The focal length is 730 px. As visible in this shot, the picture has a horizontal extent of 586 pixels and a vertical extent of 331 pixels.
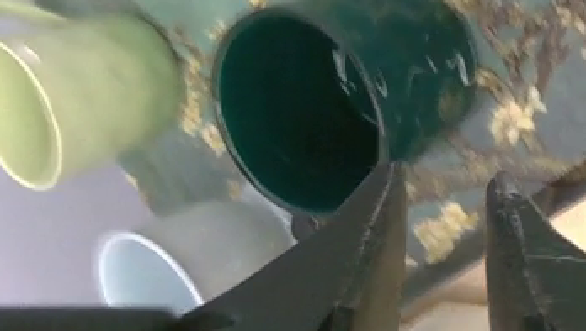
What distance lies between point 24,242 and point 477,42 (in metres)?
0.342

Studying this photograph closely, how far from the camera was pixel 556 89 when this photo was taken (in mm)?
303

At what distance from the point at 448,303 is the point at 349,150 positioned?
117 mm

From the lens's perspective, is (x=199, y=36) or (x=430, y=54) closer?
(x=430, y=54)

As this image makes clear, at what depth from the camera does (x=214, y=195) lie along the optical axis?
491 mm

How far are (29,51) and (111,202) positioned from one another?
177 mm

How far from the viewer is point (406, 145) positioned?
11.21 inches

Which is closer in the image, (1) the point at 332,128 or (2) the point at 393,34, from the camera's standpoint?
(2) the point at 393,34

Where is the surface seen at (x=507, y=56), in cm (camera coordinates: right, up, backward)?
(9.6, 4.9, -31.2)

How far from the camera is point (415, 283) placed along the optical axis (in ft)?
1.327

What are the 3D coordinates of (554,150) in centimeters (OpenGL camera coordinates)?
(11.8, 0.6, -31.6)

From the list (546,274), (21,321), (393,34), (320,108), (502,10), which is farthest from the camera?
(320,108)

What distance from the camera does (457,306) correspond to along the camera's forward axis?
1.258 feet

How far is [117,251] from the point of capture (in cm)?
40.3

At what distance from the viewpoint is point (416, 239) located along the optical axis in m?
0.391

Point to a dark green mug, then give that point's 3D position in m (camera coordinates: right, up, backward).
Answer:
(329,94), at (0.018, 0.033, -0.338)

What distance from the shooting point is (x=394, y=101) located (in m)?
0.268

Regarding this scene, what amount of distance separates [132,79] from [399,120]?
0.693 ft
